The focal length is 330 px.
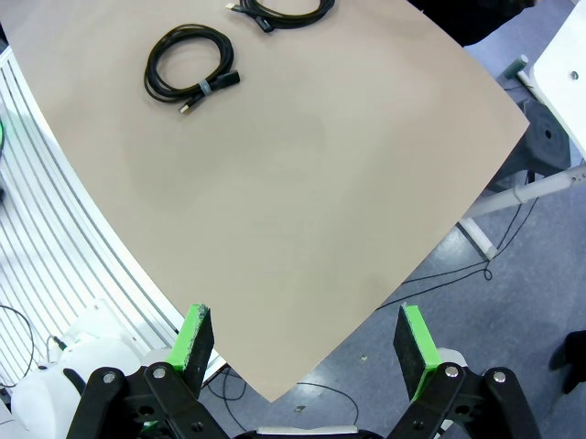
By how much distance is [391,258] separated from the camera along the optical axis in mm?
412

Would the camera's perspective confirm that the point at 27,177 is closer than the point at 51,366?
No

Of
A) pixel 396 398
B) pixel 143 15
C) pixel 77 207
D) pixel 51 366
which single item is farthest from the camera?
pixel 396 398

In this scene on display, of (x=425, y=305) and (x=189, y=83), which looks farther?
(x=425, y=305)

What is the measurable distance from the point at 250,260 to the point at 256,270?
0.015 m

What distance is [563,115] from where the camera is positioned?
46.1cm

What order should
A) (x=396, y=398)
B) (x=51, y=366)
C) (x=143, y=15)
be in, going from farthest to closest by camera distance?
(x=396, y=398)
(x=143, y=15)
(x=51, y=366)

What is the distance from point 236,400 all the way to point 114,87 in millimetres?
1226

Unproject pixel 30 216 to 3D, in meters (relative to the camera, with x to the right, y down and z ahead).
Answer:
(-0.561, -0.019, 0.547)

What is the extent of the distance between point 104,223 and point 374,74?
530mm

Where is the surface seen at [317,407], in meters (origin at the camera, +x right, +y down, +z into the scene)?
(0.098, 0.758, 1.231)

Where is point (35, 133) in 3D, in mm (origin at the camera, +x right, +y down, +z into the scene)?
(-588, -210, 568)

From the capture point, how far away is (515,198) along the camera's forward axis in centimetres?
90.5

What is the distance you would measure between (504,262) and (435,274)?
15.13 inches

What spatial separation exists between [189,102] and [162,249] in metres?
0.201

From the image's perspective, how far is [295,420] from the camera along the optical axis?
48.02 inches

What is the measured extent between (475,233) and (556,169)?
1.548 feet

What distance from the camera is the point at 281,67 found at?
0.438 m

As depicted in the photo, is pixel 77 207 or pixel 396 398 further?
pixel 396 398

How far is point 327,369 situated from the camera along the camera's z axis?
125.3cm

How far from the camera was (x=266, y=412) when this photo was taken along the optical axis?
1220 mm

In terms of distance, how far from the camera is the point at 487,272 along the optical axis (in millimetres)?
1312

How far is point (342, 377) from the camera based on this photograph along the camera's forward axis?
125.2cm
